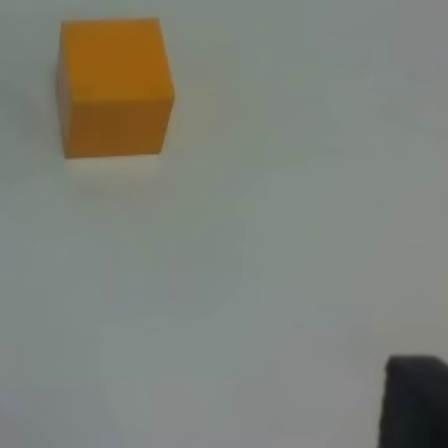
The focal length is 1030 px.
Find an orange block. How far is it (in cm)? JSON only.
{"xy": [117, 92], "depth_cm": 38.5}
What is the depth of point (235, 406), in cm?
36.2
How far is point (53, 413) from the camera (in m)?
0.35
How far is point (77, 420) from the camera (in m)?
0.35
